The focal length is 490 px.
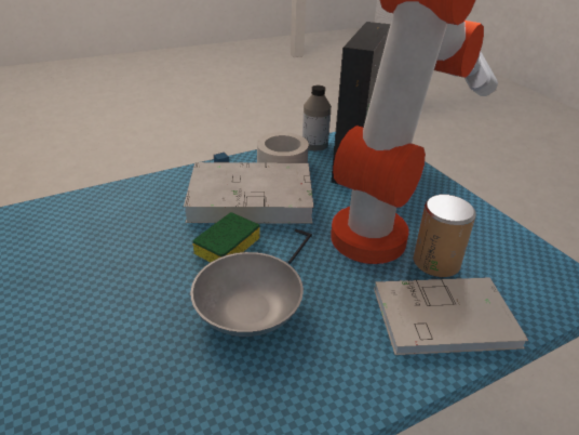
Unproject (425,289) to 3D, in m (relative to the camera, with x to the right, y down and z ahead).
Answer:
(0.198, 0.105, 0.726)

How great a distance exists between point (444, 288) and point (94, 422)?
0.497 meters

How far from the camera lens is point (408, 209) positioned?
92.3 cm

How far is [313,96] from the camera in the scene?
3.431ft

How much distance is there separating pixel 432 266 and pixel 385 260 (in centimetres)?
7.3

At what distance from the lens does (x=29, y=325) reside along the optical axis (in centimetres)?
67.2

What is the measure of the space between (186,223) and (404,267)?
38.1 cm

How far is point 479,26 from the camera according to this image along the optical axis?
0.877 meters

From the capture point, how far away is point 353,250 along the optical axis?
0.785m

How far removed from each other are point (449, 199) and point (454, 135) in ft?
6.703

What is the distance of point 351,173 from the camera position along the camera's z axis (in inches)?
28.92

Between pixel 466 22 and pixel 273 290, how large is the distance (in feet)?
1.948

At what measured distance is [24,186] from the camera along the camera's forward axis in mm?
2135

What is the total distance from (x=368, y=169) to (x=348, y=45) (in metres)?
0.256

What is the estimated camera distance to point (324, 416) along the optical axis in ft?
1.891

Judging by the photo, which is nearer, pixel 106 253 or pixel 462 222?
pixel 462 222

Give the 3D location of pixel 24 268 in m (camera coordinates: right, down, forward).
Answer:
(-0.414, 0.080, 0.762)

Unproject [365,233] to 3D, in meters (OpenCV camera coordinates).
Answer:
(0.122, 0.025, 0.790)

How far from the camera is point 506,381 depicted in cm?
139.8
